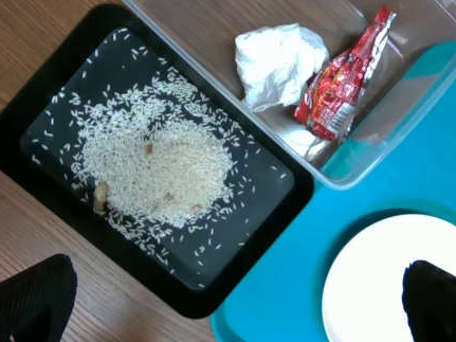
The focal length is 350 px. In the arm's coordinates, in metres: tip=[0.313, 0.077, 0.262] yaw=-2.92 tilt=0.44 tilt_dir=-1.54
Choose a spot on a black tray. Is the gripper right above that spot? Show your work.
Black tray: at (194, 300)
Where the gripper would land: (217, 178)
Offset right in the picture ≈ -0.024 m
Offset up in the picture ≈ -0.126 m
Picture right, in the arm's axes = (cos(yaw), sin(yaw)) = (cos(-2.92), sin(-2.92)) = (-0.976, -0.220)
Picture up, in the arm's axes = (-sin(yaw), cos(yaw)) = (0.220, -0.976)
Move = offset right · picture right + offset up · picture up = -0.024 · (-0.976, -0.220) + (-0.126) · (0.220, -0.976) = (-0.004, 0.128) m
Goal = tip + move = (0.313, 0.077) + (-0.004, 0.128) = (0.309, 0.205) m
Length of the move = √((-0.004)² + 0.128²) = 0.128 m
Lined up (within 0.02 m)? 0.128 ≥ 0.02, so no
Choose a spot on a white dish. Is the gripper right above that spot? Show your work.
White dish: at (403, 239)
Where the gripper would land: (217, 178)
Offset right in the picture ≈ 0.202 m
Offset up in the picture ≈ -0.066 m
Picture right, in the arm's axes = (cos(yaw), sin(yaw)) = (cos(-2.92), sin(-2.92)) = (-0.976, -0.220)
Picture up, in the arm's axes = (-sin(yaw), cos(yaw)) = (0.220, -0.976)
Move = offset right · picture right + offset up · picture up = 0.202 · (-0.976, -0.220) + (-0.066) · (0.220, -0.976) = (-0.212, 0.020) m
Goal = tip + move = (0.313, 0.077) + (-0.212, 0.020) = (0.101, 0.097) m
Length of the move = √((-0.212)² + 0.020²) = 0.213 m
Lined up (within 0.02 m)? 0.213 ≥ 0.02, so no
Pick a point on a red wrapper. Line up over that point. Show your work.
Red wrapper: at (326, 109)
Where the gripper would land: (217, 178)
Offset right in the picture ≈ 0.105 m
Offset up in the picture ≈ 0.072 m
Picture right, in the arm's axes = (cos(yaw), sin(yaw)) = (cos(-2.92), sin(-2.92)) = (-0.976, -0.220)
Picture up, in the arm's axes = (-sin(yaw), cos(yaw)) = (0.220, -0.976)
Move = offset right · picture right + offset up · picture up = 0.105 · (-0.976, -0.220) + 0.072 · (0.220, -0.976) = (-0.087, -0.093) m
Goal = tip + move = (0.313, 0.077) + (-0.087, -0.093) = (0.226, -0.016) m
Length of the move = √((-0.087)² + (-0.093)²) = 0.127 m
Lined up before moving (within 0.02 m)? 0.127 ≥ 0.02, so no
